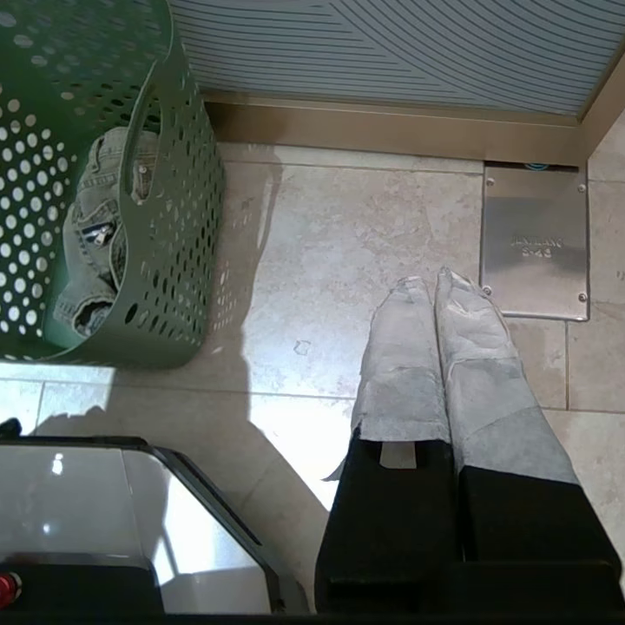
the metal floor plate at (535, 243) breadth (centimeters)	15.5
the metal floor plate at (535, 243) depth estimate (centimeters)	80.1
